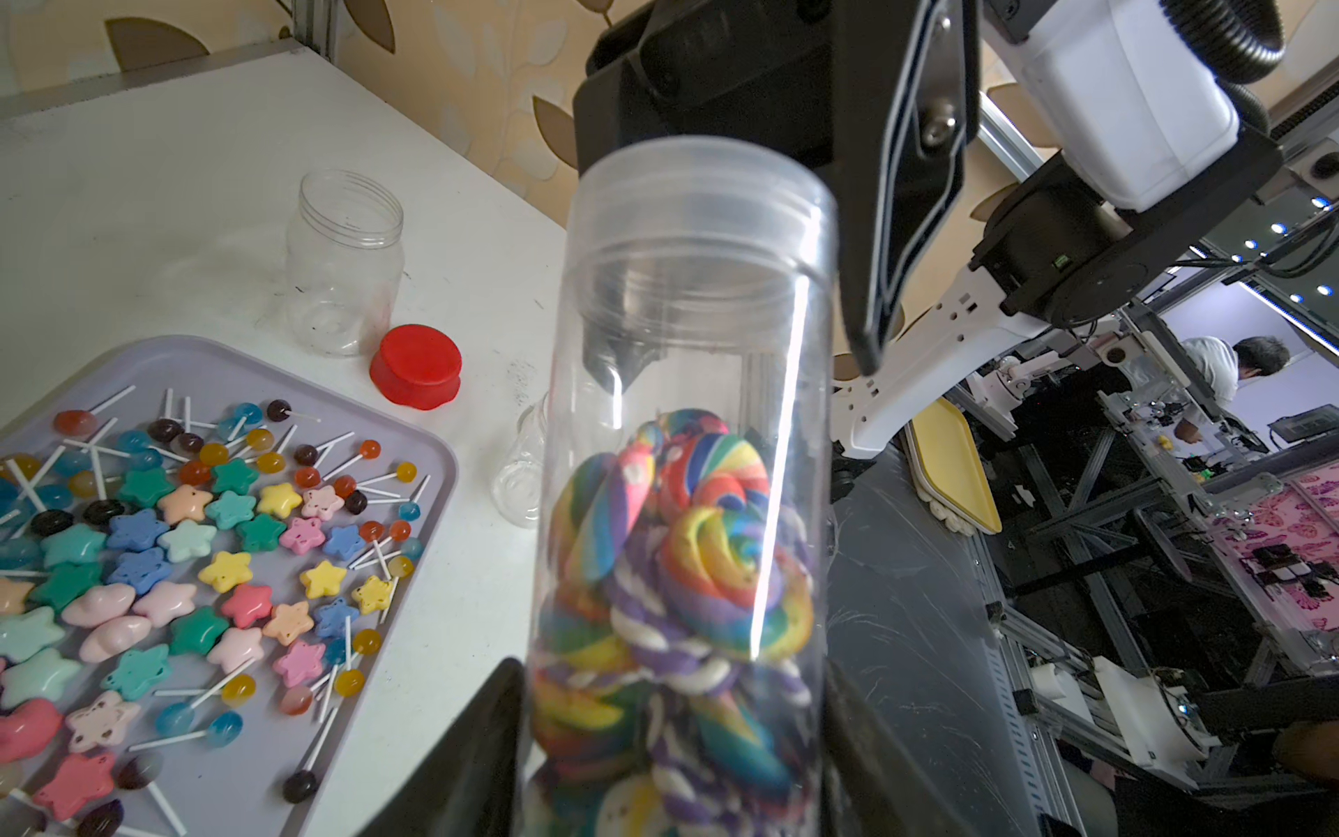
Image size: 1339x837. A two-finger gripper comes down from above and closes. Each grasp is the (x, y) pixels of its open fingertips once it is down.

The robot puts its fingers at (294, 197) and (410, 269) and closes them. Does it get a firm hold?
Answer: Yes

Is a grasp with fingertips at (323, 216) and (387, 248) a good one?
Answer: No

